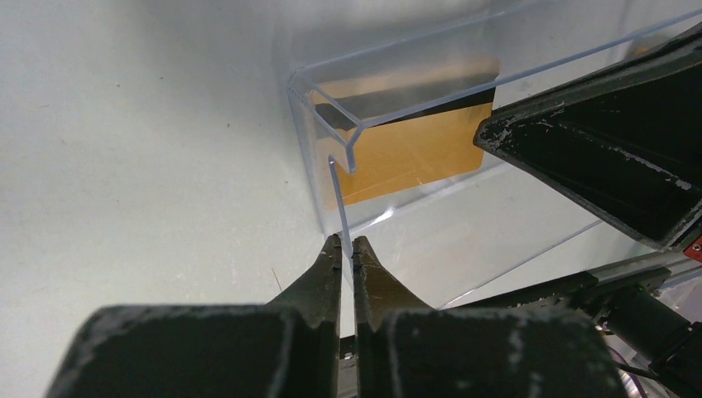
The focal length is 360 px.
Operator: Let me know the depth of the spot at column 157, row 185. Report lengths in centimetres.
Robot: Around 14 centimetres
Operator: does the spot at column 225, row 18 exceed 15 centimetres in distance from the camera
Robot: No
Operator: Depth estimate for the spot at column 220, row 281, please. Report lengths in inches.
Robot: Around 7 inches
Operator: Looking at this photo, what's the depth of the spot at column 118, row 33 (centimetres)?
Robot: Around 11 centimetres
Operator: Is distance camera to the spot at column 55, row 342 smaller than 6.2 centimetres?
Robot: No
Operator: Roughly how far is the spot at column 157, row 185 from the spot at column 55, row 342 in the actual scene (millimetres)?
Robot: Around 86 millimetres
